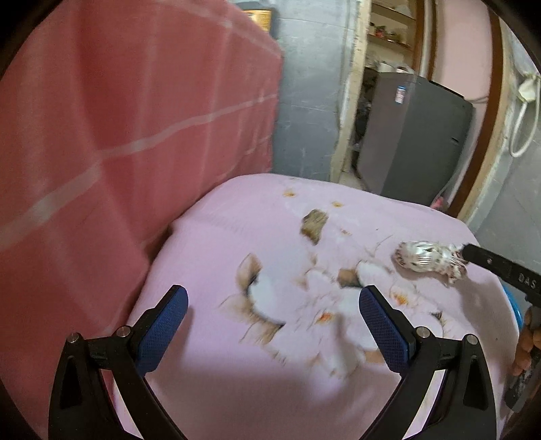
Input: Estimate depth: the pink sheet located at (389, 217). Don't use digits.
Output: Twenty-five centimetres.
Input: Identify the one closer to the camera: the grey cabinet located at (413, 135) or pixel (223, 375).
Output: Pixel (223, 375).
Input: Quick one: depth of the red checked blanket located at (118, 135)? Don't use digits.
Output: Nine centimetres.
